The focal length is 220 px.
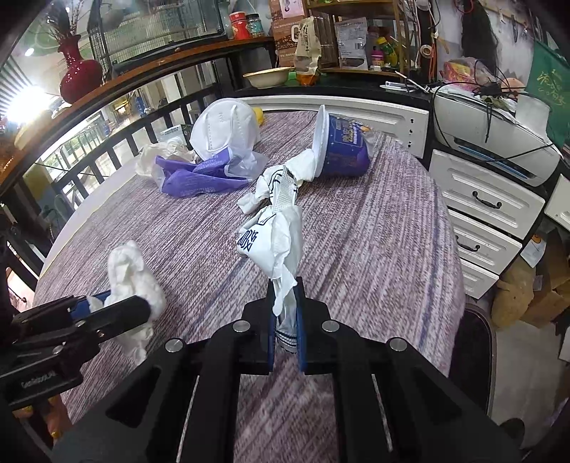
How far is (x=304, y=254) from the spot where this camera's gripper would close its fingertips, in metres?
0.06

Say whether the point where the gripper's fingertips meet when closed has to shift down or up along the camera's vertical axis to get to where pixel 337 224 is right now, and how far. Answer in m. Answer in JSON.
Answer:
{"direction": "up", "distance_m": 0.043}

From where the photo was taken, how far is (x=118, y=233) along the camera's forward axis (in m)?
0.27

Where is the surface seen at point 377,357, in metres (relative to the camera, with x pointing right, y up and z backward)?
(0.033, -0.046, -0.065)

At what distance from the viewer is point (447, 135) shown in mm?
422

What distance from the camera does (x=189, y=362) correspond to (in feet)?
0.21

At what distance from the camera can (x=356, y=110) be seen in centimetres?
56.3

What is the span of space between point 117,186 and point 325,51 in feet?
2.91

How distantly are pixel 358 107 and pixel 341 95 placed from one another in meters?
0.07

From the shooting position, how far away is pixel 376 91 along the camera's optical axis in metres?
0.50

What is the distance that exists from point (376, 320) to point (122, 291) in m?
0.17

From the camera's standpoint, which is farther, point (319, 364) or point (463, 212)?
point (463, 212)

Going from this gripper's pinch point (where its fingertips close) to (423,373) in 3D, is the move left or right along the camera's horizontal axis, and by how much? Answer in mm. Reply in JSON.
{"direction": "right", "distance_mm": 44}

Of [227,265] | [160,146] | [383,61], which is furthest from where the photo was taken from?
[383,61]

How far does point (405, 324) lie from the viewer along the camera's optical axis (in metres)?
0.13

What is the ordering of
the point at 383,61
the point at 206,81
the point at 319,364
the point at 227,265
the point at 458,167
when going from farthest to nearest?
the point at 206,81, the point at 383,61, the point at 458,167, the point at 227,265, the point at 319,364

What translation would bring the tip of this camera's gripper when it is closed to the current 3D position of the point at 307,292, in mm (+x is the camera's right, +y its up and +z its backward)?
(15, -11, -35)

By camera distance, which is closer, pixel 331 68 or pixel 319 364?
pixel 319 364

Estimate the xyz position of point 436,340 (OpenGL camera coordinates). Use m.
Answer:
(0.106, -0.077, -0.113)

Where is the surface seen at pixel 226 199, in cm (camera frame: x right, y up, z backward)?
(-7.6, 4.0, -26.8)

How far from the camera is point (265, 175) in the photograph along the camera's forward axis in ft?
0.79

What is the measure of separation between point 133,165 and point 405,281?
65.2cm

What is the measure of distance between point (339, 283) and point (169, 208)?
0.25m

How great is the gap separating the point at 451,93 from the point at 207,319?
2.131ft

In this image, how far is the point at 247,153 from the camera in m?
0.28

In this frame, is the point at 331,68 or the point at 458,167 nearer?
the point at 458,167

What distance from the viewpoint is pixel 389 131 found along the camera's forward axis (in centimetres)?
54.3
